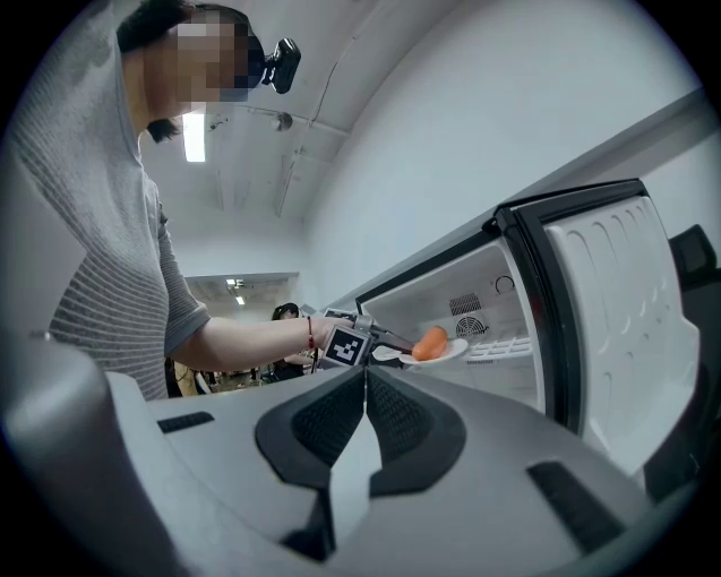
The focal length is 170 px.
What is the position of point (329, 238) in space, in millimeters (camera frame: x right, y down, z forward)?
(-370, -608, 1991)

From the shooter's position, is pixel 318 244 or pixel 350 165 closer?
pixel 350 165

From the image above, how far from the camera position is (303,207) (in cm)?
262.3

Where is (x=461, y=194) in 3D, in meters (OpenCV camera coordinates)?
(0.498, -0.469, 0.704)

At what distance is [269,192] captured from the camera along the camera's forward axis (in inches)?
92.22

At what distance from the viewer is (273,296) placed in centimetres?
476.7

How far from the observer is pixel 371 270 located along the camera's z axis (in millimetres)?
1380

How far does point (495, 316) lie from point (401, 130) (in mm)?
1324

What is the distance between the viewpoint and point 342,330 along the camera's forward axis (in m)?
0.233

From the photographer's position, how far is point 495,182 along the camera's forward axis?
557 millimetres

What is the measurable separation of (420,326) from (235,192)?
3.032 metres

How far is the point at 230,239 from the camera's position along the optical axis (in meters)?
2.162

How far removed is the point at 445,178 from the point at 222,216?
3032 mm

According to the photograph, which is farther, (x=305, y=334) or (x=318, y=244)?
(x=318, y=244)

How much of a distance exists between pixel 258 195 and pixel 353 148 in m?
1.795

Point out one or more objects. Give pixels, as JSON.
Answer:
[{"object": "plate", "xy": [451, 353]}]

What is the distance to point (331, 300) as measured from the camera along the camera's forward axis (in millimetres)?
2100

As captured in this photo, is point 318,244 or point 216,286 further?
point 216,286
